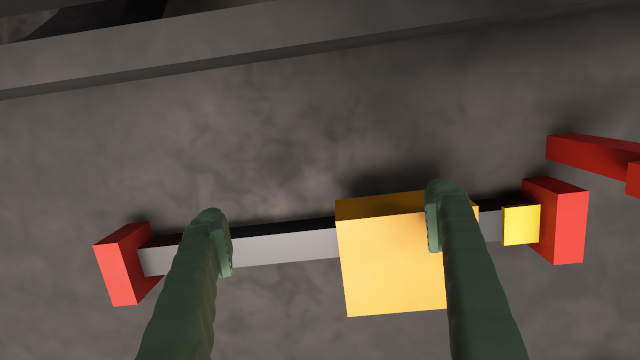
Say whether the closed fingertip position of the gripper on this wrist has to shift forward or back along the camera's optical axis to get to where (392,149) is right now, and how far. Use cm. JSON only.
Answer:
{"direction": "forward", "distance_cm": 6.6}

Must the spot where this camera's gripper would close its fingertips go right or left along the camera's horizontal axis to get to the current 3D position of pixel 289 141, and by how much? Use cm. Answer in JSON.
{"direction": "left", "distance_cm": 3.4}

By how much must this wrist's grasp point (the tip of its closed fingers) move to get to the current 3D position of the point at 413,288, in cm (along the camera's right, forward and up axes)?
(6.9, 1.4, -5.6)

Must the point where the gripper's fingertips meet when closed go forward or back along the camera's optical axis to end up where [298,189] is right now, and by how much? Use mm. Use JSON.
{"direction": "forward", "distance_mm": 80}

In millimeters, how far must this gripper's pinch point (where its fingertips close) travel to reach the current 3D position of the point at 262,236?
88

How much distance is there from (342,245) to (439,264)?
76 millimetres

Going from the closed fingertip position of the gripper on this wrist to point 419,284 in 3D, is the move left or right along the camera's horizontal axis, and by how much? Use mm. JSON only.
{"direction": "right", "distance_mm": 73}

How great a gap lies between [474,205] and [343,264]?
10.6 cm

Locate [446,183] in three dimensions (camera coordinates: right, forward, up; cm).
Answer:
(8.4, 20.8, -0.2)

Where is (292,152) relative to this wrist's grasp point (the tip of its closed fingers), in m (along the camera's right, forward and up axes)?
(-0.031, 0.070, 0.056)

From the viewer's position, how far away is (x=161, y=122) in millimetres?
299

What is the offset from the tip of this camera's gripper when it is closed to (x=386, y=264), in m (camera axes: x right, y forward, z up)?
(0.047, 0.009, -0.036)

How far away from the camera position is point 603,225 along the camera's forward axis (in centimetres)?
30.9

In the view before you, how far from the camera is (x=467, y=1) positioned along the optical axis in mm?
210

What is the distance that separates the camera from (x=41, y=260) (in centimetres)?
34.4

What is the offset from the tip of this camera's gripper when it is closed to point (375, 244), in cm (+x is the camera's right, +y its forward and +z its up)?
(3.8, 0.5, -2.0)

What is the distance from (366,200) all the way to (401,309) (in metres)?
0.092

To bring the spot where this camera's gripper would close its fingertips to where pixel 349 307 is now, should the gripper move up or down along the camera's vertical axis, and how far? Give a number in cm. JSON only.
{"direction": "down", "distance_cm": 7.4}

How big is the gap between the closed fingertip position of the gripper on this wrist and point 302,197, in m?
0.085

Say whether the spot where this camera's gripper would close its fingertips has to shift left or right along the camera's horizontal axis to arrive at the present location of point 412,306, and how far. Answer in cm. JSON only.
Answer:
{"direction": "right", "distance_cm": 7.0}
